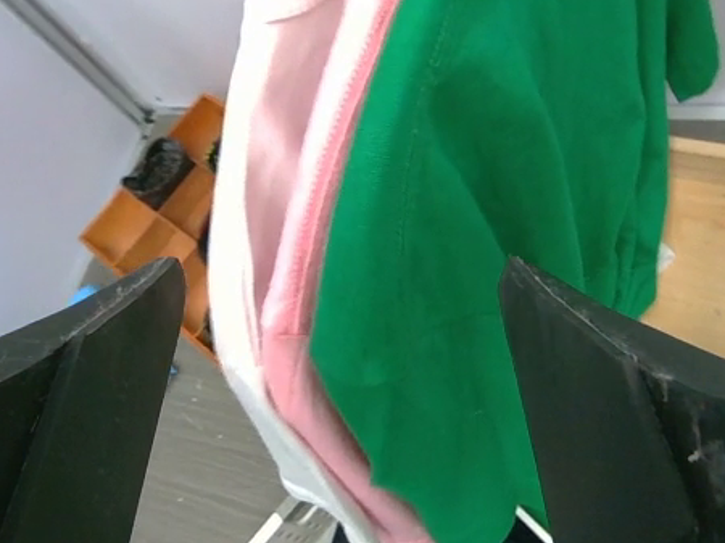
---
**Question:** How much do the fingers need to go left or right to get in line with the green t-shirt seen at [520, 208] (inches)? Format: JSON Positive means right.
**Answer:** {"right_in": 2.7}

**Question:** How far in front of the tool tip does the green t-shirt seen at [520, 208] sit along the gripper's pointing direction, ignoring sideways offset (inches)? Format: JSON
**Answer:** {"value_in": 2.8}

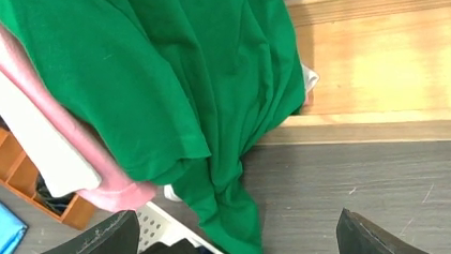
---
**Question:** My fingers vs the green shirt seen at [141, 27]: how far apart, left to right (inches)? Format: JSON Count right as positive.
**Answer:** {"right_in": -3.0}

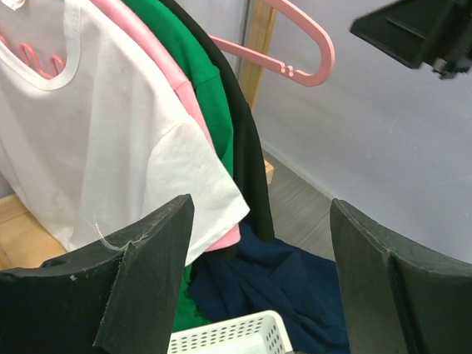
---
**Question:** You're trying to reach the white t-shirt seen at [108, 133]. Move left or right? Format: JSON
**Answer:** {"value": "left"}

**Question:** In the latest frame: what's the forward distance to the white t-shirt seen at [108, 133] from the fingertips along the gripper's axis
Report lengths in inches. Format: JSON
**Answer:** {"value_in": 5.9}

